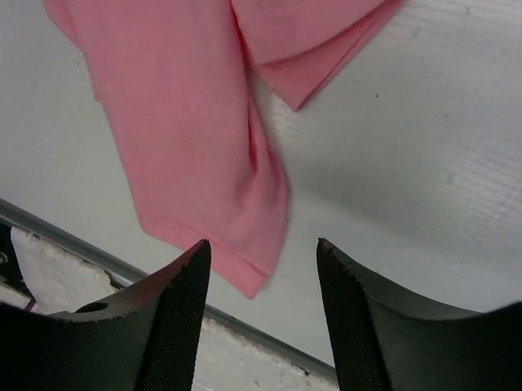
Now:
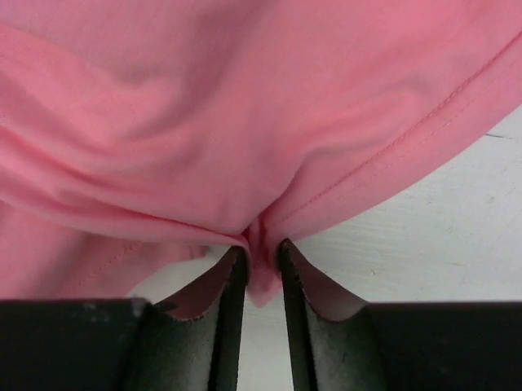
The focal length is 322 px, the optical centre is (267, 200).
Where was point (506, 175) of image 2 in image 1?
out of view
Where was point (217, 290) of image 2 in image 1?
on the gripper
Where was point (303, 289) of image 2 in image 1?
on the gripper
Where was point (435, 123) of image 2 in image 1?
out of view
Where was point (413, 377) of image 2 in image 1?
on the gripper
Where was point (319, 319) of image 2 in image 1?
on the gripper
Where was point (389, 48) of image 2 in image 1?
out of view
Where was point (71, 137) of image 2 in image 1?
out of view
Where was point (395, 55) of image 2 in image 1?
out of view
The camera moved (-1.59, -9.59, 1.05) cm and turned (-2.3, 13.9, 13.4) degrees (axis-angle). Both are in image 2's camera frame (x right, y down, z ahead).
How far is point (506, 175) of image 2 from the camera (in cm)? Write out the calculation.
Same point in image 1: out of view, so can't triangulate
Estimated depth ≈ 12.8 cm
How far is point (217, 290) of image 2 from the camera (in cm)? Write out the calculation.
Same point in image 1: it moves with the camera, so can't triangulate
Estimated depth ≈ 8.8 cm
